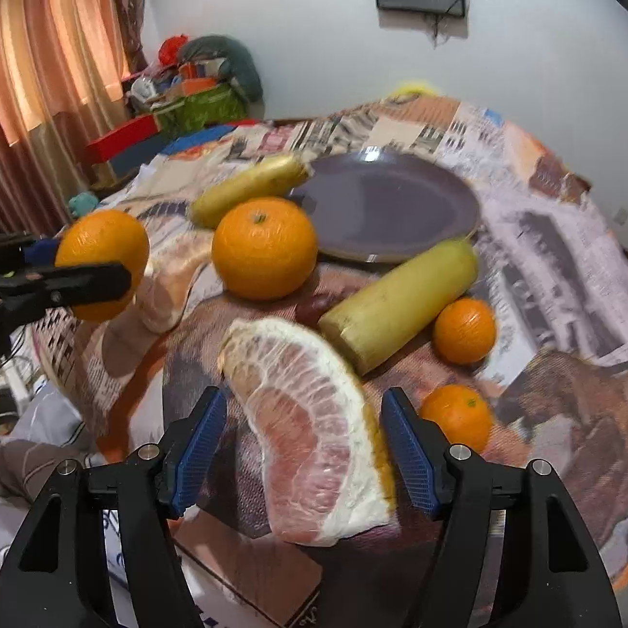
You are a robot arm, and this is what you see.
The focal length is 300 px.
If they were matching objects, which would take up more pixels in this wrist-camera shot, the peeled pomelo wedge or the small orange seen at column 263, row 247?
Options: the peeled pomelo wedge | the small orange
the peeled pomelo wedge
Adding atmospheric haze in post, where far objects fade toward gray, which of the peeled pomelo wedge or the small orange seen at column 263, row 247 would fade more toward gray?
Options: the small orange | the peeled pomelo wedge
the small orange
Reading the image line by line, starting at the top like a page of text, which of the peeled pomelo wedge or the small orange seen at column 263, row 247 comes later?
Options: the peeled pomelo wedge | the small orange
the peeled pomelo wedge
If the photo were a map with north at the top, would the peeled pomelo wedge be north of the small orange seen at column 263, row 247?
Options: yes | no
no
